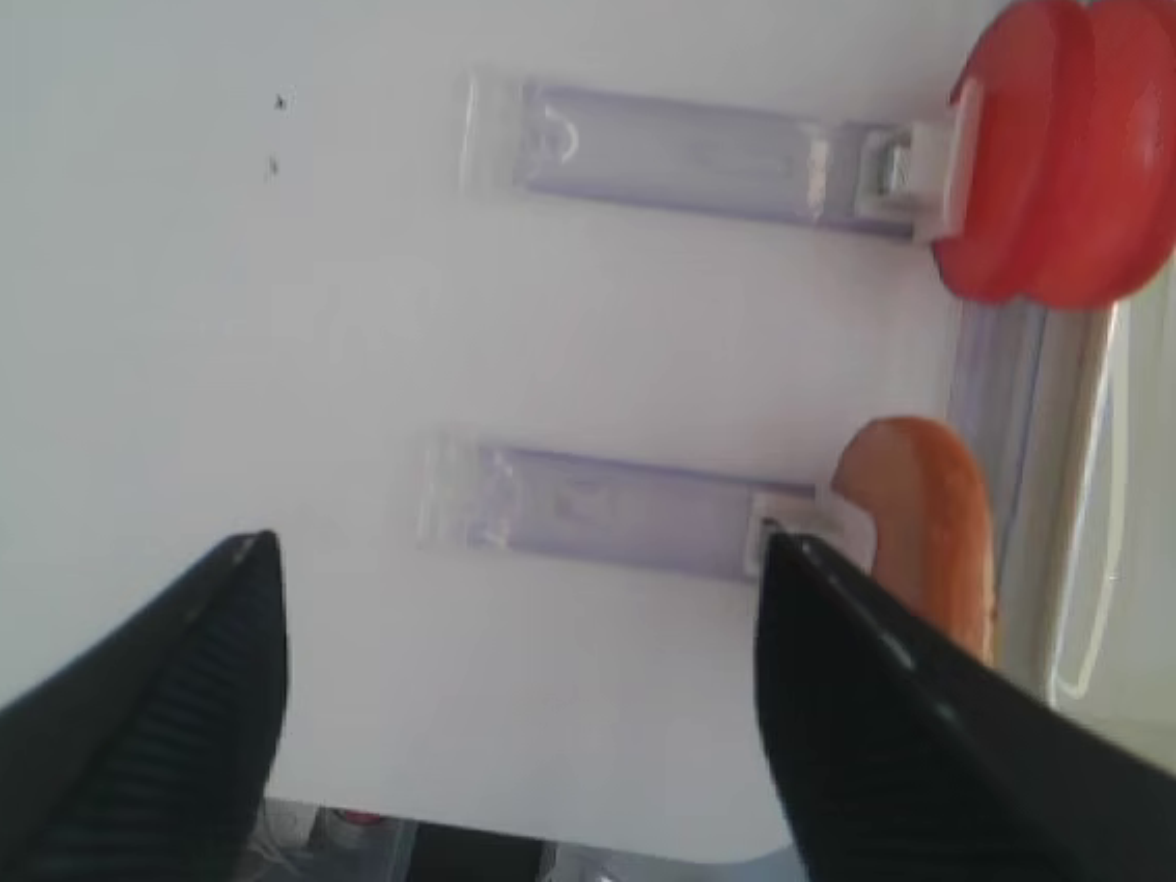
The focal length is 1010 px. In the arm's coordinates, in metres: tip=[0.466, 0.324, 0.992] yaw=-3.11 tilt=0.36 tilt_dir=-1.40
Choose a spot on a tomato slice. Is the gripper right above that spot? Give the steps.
Tomato slice: pixel (1031, 61)
Where the gripper would land: (544, 410)
Offset right in the image ≈ 0.123 m
Offset up in the image ≈ 0.094 m
Image right, in the arm's axes = (cos(yaw), sin(yaw)) = (cos(-3.11), sin(-3.11)) = (-1.000, -0.032)
Image up, in the arm's axes = (-sin(yaw), cos(yaw)) = (0.032, -1.000)
Move = offset right * image right + offset up * image up = 0.123 * (-1.000, -0.032) + 0.094 * (0.032, -1.000) = (-0.120, -0.098) m
Goal = tip + move = (0.466, 0.324) + (-0.120, -0.098) = (0.346, 0.226) m
Distance to move = sqrt((-0.120)^2 + (-0.098)^2) = 0.155 m
Lined up (within 0.02 m)? 0.155 >= 0.02, so no
